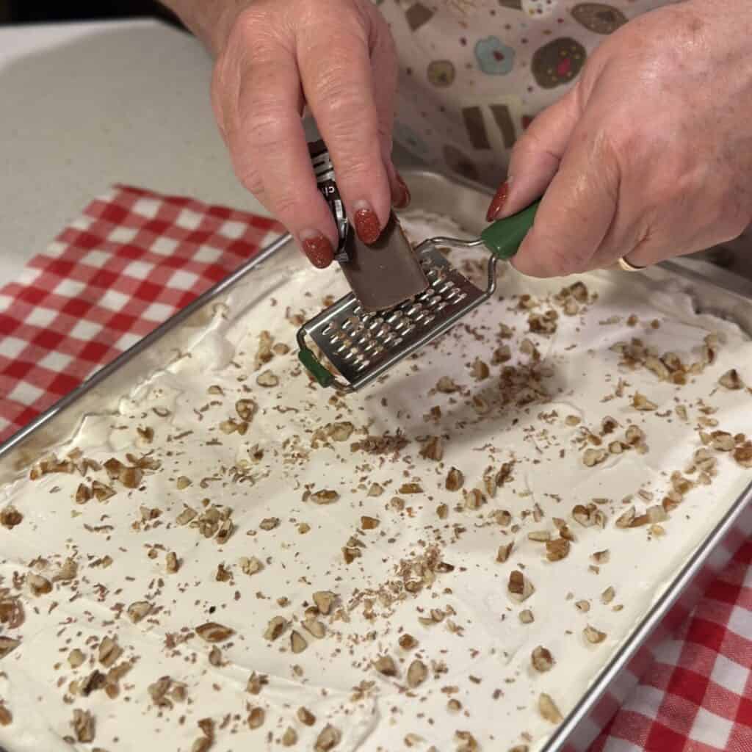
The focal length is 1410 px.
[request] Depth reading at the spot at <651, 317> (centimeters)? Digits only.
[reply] 67.2
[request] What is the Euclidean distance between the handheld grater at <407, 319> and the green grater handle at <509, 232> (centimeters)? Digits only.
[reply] 5.7
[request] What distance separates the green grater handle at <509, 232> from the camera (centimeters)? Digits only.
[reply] 59.1
